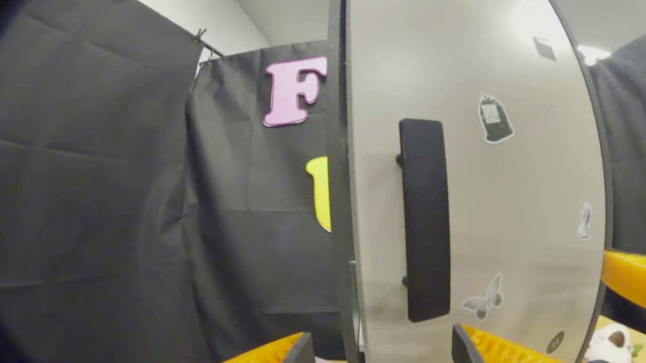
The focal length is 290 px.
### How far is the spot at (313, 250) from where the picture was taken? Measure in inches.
19.4

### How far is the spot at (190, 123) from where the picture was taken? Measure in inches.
22.8

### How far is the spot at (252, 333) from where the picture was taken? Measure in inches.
18.9

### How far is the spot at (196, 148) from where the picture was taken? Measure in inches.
22.3

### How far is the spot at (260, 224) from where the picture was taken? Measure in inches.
20.1

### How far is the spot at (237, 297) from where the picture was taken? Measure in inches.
19.4

